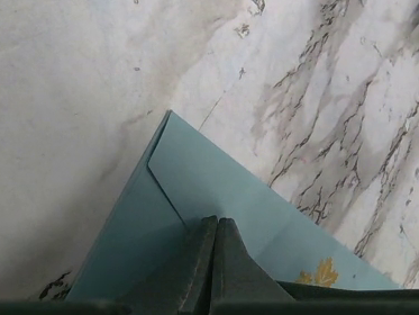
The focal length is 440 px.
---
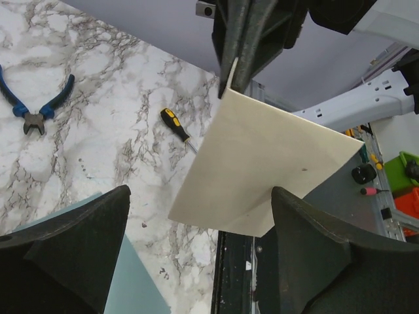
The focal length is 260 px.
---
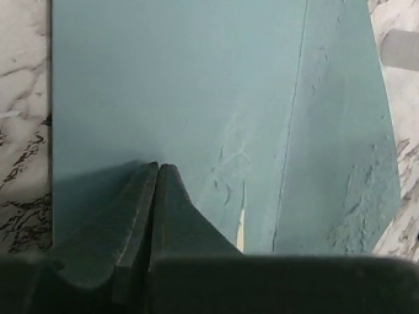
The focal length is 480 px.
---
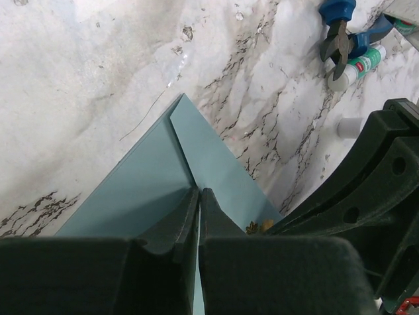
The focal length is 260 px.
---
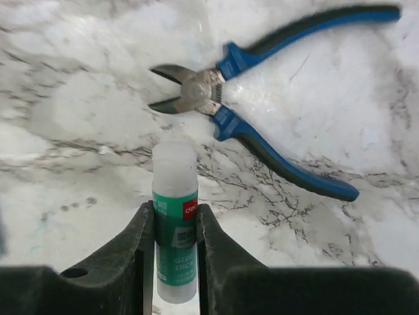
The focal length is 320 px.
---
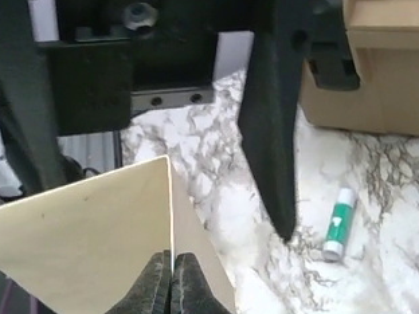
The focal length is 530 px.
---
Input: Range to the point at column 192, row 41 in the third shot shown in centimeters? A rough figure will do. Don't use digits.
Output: fifteen centimetres
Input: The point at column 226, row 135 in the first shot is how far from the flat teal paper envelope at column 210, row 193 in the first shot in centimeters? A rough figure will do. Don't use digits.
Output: two centimetres
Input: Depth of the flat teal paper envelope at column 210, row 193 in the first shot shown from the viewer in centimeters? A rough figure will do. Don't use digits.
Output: fifteen centimetres
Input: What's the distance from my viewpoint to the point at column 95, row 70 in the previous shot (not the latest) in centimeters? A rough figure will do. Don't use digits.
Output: twenty centimetres
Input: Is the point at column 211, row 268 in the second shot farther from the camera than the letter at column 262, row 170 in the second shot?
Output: yes
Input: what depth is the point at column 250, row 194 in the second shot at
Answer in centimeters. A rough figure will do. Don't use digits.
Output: fifteen centimetres
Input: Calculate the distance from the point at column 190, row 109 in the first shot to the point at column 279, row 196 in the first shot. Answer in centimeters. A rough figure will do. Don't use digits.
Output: six centimetres
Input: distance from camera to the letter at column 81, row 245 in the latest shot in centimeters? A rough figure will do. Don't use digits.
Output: nineteen centimetres
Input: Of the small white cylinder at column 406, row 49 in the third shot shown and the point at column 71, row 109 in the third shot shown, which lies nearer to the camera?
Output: the point at column 71, row 109 in the third shot shown
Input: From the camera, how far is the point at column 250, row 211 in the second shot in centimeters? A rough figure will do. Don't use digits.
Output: sixteen centimetres
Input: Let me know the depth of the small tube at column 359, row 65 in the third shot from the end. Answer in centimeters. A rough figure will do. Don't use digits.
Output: twenty-two centimetres
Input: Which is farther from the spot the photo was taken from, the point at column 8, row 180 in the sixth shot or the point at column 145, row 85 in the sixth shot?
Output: the point at column 8, row 180 in the sixth shot
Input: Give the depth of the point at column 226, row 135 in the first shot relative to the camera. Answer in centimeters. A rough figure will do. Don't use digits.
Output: fifteen centimetres
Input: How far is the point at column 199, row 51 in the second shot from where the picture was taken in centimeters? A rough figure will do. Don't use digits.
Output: sixty-nine centimetres
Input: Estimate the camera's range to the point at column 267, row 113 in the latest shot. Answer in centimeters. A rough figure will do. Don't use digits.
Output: twenty-two centimetres
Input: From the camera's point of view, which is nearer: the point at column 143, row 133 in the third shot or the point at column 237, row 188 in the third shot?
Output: the point at column 143, row 133 in the third shot
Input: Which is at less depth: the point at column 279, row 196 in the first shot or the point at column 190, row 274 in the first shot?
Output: the point at column 190, row 274 in the first shot
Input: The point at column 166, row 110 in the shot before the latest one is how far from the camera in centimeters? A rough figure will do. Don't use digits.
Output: nineteen centimetres
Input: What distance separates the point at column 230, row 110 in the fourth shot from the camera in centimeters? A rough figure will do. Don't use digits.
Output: seventeen centimetres
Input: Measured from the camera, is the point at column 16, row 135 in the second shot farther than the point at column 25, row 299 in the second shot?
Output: yes
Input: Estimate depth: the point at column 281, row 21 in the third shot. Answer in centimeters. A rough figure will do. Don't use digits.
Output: eighteen centimetres
